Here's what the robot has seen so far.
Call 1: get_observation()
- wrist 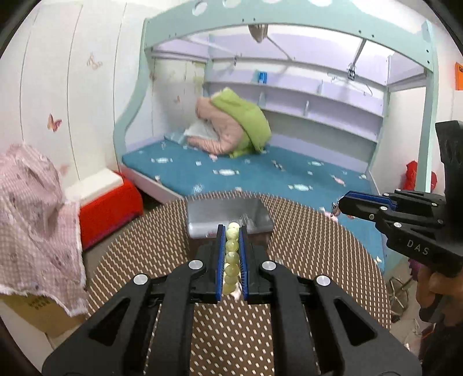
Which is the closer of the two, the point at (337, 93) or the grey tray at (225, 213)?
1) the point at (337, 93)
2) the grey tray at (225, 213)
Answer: 2
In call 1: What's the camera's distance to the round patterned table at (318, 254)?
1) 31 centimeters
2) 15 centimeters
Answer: 1
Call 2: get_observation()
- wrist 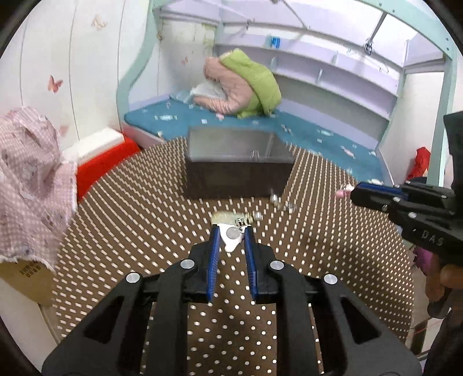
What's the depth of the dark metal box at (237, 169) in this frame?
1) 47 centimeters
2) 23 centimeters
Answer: 2
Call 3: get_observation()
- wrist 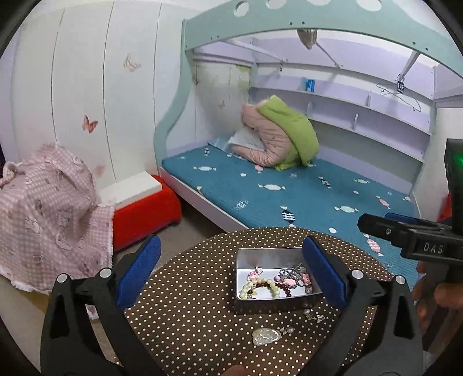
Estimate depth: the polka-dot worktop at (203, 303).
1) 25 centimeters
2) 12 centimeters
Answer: 1
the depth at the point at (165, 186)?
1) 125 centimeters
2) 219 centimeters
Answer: 1
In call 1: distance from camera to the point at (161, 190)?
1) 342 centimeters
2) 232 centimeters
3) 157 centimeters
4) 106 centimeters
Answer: 4
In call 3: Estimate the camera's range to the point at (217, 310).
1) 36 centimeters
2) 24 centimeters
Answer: 2
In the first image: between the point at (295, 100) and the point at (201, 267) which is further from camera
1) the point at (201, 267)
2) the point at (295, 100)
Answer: 2
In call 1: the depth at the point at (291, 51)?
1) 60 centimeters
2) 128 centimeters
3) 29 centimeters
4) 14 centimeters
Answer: 2
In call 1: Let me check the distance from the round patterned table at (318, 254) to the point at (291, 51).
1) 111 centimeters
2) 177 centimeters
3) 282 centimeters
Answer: 2
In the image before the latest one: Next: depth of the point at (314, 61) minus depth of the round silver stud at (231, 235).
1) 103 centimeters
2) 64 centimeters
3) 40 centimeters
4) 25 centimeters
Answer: 1
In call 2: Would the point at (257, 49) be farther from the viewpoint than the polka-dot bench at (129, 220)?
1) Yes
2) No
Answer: 1
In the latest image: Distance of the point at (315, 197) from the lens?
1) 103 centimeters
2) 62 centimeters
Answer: 1
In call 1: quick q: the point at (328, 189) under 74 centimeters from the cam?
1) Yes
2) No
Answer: 2
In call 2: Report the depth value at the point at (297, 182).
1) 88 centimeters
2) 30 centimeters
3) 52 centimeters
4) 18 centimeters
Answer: 2
